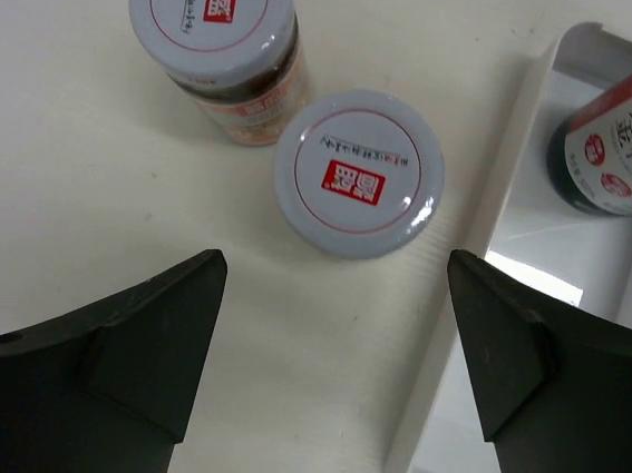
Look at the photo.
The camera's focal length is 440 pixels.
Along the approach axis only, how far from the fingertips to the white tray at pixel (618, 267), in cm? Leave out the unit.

4.7

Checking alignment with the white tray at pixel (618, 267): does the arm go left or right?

right

